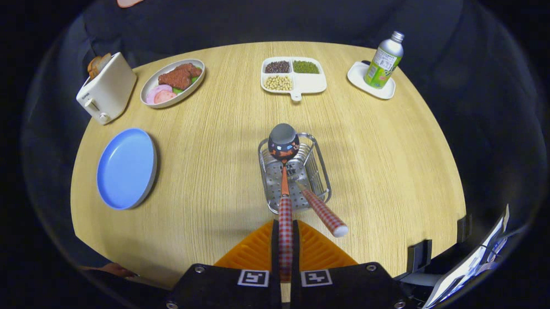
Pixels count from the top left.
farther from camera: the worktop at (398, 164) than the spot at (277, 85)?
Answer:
No
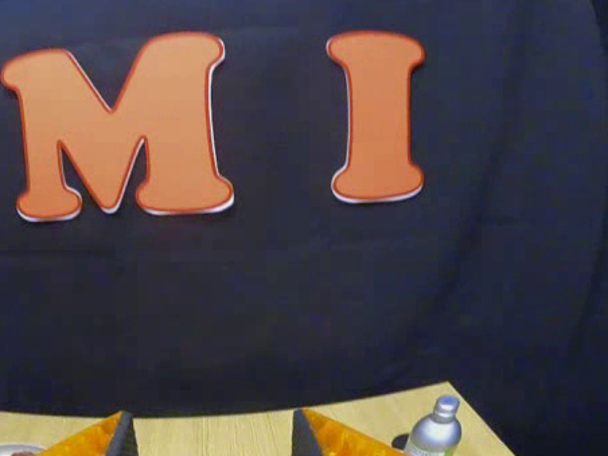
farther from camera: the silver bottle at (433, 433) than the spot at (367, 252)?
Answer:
No
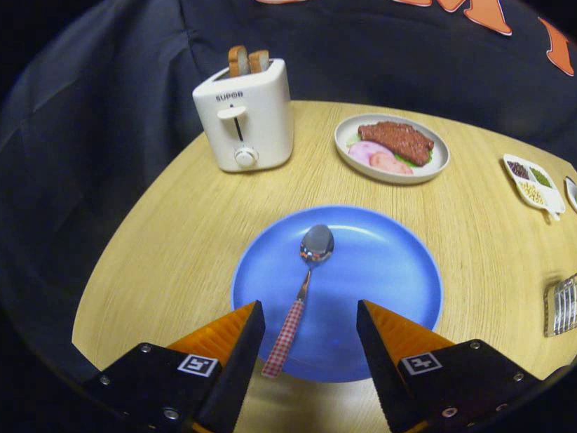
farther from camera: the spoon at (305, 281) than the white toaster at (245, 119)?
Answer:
No
